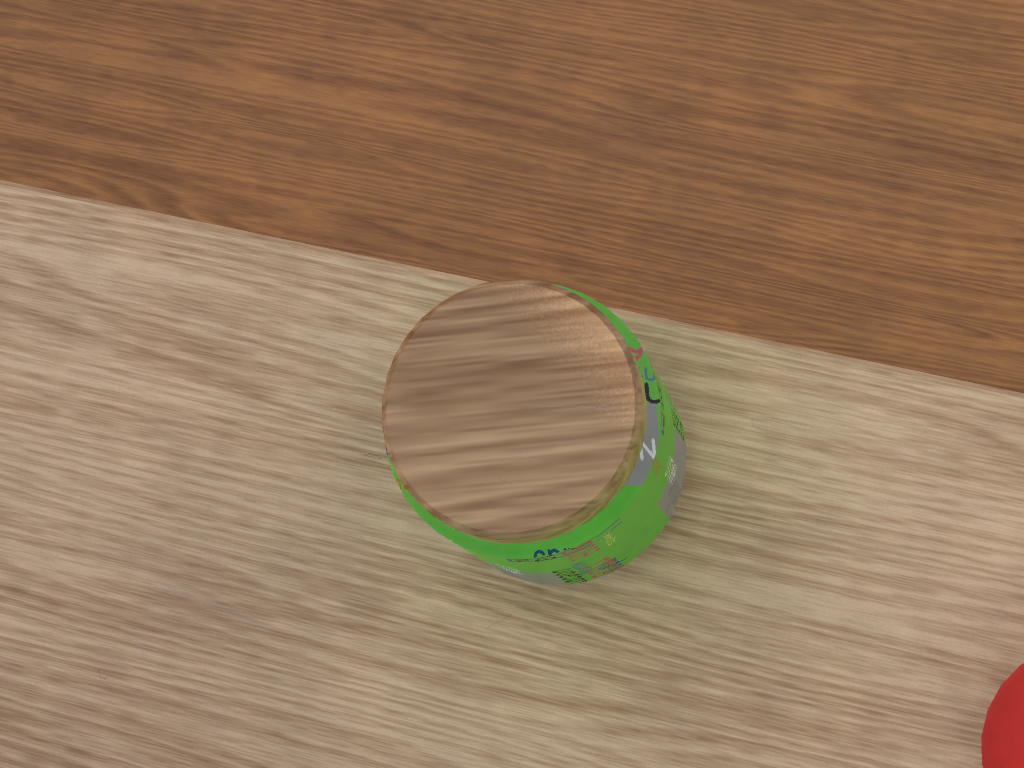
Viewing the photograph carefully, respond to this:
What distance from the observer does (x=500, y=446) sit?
2.341ft

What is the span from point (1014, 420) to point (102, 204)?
33.4 cm

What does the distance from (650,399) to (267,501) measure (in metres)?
0.17

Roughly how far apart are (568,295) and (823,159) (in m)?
0.83

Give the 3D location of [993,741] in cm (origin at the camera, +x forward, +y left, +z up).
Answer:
(73.0, -14.8, -11.0)

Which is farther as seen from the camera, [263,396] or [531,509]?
[263,396]

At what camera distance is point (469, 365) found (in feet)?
2.36

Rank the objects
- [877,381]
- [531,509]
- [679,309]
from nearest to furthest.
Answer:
[531,509] < [877,381] < [679,309]

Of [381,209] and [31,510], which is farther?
[381,209]

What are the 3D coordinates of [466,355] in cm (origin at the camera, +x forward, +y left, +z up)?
(72.1, 1.4, 0.9)

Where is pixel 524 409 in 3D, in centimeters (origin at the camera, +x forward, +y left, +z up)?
(71.4, -0.4, -0.8)

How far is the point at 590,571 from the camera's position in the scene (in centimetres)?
78.2

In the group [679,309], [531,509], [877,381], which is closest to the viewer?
[531,509]

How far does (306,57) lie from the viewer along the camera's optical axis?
1590 millimetres

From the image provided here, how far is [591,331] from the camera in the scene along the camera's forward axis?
2.347ft

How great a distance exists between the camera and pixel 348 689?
814 millimetres

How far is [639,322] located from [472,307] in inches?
4.42

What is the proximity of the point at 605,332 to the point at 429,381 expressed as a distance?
0.06m

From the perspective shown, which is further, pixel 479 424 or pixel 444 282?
pixel 444 282

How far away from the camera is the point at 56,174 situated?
5.267 feet

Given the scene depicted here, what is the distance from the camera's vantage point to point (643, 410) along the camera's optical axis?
0.71 metres

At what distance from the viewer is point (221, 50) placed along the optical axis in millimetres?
1601

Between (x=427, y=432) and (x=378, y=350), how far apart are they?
0.398 feet
